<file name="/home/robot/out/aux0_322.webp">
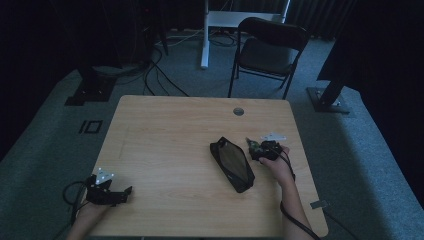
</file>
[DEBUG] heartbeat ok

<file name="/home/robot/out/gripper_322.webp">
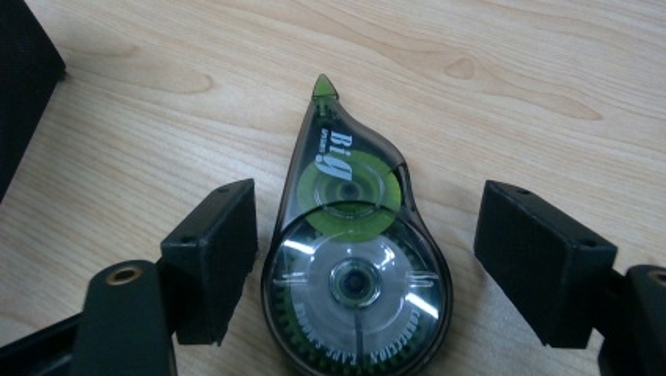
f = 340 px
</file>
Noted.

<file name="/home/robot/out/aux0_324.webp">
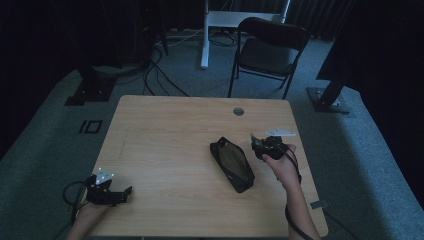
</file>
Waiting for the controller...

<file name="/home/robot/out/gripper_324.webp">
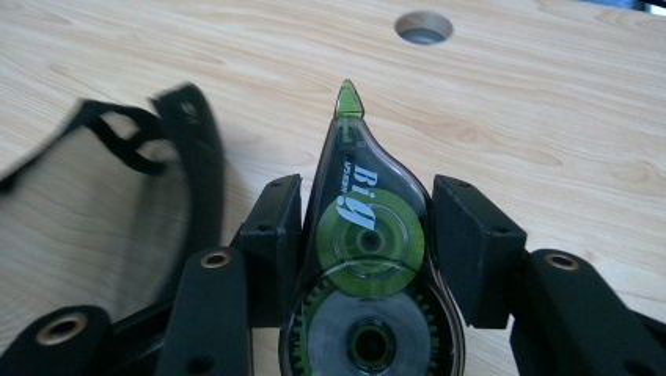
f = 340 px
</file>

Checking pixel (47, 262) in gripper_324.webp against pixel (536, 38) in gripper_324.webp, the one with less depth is pixel (47, 262) in gripper_324.webp.
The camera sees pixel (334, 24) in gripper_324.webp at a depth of 12 in.
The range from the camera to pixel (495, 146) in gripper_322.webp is 5 in.
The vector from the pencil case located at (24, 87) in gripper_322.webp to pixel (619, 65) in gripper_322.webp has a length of 9 in.
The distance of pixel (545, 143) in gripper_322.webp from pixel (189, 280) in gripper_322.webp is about 5 in.
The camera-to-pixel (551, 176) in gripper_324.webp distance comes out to 8 in.
